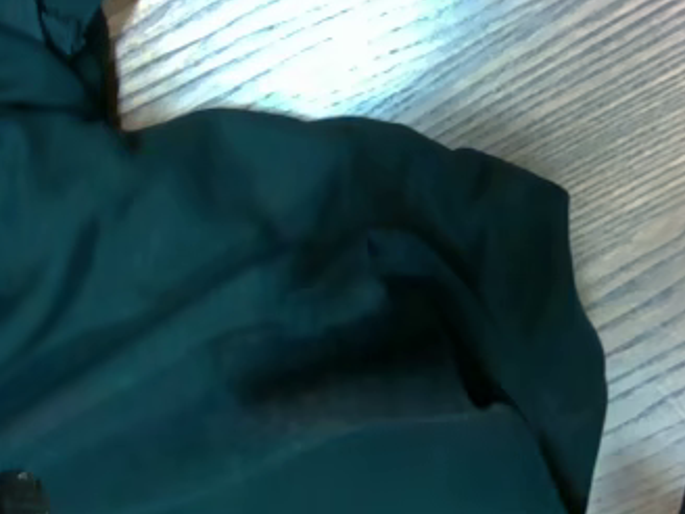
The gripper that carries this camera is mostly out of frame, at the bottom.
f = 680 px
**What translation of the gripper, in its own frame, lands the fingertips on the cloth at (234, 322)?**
48mm left, 54mm down, 147mm forward

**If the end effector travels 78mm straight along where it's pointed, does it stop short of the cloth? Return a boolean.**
True

